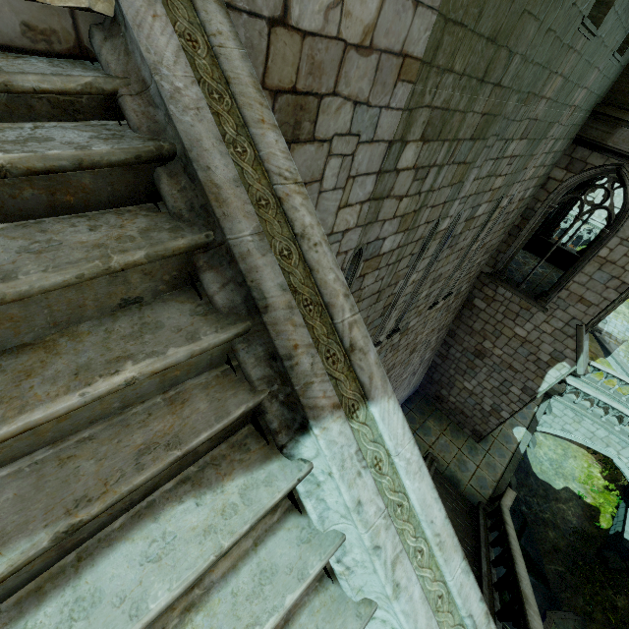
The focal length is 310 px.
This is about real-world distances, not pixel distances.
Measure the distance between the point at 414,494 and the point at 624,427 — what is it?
925 inches

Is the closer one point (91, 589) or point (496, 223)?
point (91, 589)

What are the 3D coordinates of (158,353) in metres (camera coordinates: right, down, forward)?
(-0.60, 0.15, 1.21)

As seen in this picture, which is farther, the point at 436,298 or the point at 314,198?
the point at 436,298

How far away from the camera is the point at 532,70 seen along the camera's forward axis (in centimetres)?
449

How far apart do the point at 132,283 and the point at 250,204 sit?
604 millimetres

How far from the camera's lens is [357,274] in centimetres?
474

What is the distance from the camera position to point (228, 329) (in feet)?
4.51

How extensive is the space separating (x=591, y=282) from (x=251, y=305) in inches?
489

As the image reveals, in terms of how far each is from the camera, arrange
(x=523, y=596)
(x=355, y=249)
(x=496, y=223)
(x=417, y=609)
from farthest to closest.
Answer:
(x=496, y=223)
(x=523, y=596)
(x=355, y=249)
(x=417, y=609)

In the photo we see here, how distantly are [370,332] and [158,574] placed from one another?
6.36 meters

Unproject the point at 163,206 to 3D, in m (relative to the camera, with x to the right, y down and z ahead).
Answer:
(-0.71, -0.51, 1.48)

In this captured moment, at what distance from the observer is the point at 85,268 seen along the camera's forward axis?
1.11m

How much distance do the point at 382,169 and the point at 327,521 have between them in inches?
133

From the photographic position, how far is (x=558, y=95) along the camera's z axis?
5910 mm

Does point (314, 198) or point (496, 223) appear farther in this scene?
point (496, 223)

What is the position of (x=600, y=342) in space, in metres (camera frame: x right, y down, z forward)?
(30.09, 2.94, 33.03)

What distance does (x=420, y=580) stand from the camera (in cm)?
159

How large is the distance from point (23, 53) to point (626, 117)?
1192cm

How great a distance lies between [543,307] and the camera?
36.2 ft

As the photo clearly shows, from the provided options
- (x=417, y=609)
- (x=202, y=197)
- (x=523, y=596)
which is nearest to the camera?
(x=202, y=197)

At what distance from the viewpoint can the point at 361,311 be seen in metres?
5.90

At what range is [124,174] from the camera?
1.33 metres
